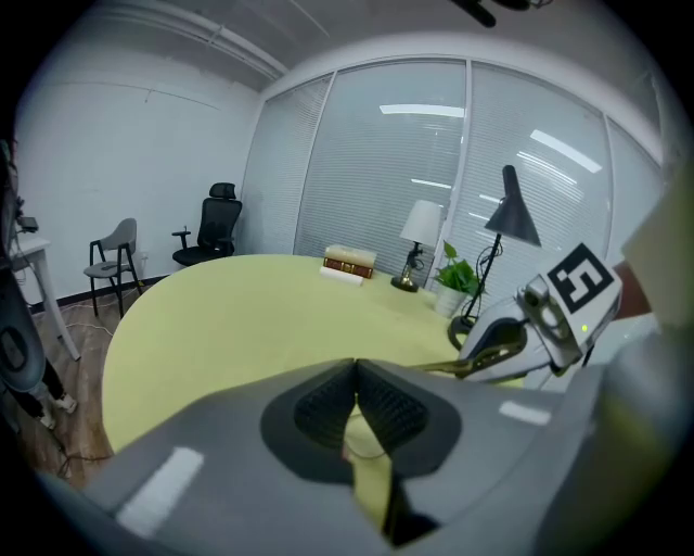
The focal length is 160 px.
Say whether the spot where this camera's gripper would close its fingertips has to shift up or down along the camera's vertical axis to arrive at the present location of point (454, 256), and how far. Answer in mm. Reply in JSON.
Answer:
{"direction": "up", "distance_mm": 121}

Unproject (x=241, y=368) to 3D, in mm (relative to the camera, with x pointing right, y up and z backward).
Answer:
(-147, -125, -179)

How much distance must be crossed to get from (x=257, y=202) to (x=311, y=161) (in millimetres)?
807

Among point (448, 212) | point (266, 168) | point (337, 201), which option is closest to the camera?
point (448, 212)

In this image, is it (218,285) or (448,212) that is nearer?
(218,285)

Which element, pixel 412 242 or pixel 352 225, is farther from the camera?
pixel 352 225

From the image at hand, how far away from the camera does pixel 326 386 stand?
0.074 metres

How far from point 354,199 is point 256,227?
3.887 ft

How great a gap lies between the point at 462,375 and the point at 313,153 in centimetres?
153.4

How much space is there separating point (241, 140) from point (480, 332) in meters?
2.652

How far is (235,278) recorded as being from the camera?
426 mm

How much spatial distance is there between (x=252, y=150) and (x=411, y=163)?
1916 mm

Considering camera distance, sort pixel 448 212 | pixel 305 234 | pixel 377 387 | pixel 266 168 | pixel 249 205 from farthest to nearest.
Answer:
pixel 249 205, pixel 266 168, pixel 305 234, pixel 448 212, pixel 377 387

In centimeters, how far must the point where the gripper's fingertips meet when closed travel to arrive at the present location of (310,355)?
16.1

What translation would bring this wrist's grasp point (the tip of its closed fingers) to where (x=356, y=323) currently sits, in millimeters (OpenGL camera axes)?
(4, -51, -245)

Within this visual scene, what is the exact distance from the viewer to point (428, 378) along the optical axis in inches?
2.68

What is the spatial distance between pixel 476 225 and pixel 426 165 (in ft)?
1.449

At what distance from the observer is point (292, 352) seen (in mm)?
234

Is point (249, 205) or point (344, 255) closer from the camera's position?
point (344, 255)

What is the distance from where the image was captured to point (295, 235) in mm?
1323

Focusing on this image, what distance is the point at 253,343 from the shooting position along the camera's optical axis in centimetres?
22.7

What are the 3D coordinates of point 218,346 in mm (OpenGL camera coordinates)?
(-200, -107, -197)

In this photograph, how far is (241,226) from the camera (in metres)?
1.757

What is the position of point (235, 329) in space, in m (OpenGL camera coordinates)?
(-0.200, -0.093, -0.244)

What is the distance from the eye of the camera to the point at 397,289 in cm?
66.5

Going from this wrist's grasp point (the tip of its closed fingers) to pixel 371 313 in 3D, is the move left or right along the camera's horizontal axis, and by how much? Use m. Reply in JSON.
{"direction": "right", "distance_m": 0.046}

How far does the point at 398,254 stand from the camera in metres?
0.957
